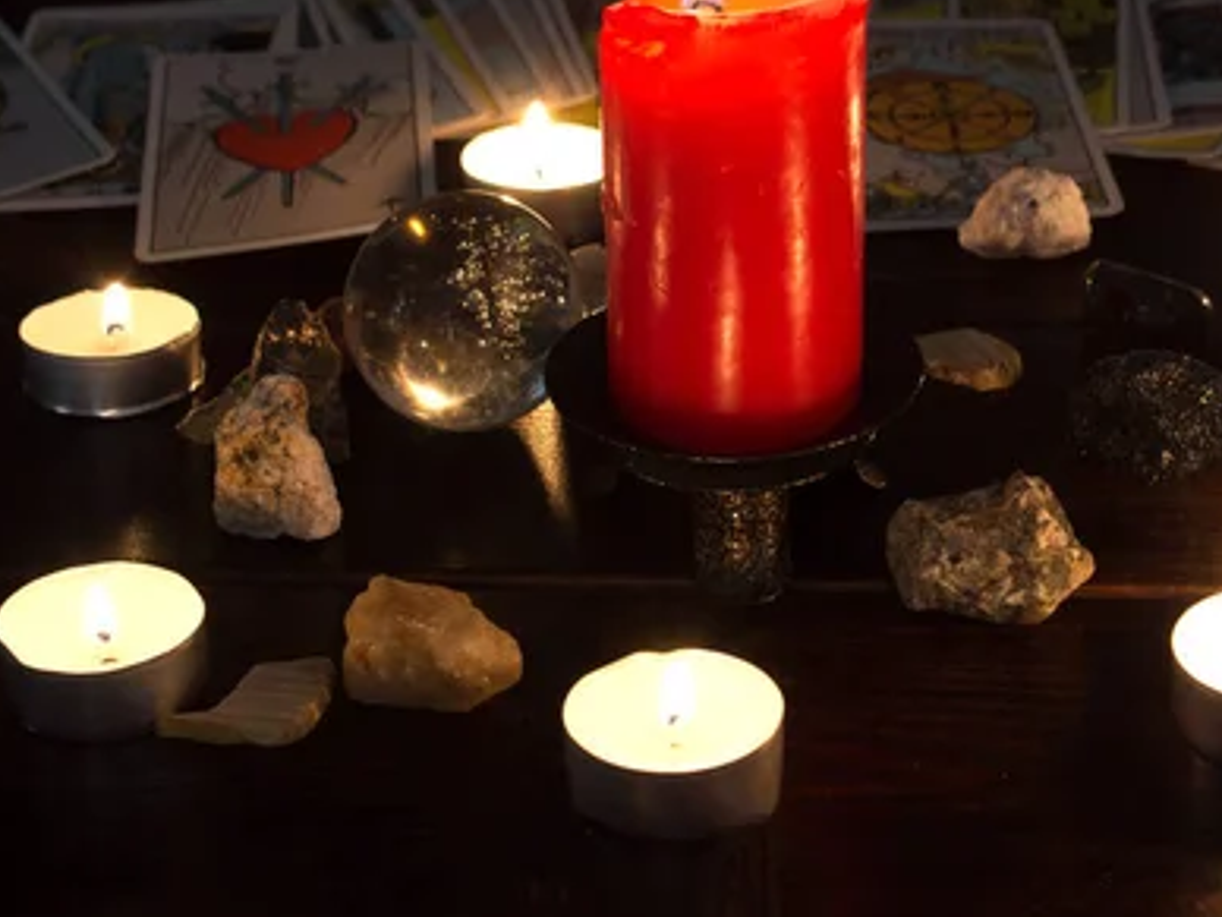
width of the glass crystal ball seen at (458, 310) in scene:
0.049 m
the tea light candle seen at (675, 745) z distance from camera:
0.667 m
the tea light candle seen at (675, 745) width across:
0.039 m
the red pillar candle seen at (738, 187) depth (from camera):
0.649 m
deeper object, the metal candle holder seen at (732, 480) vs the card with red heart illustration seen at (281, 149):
The card with red heart illustration
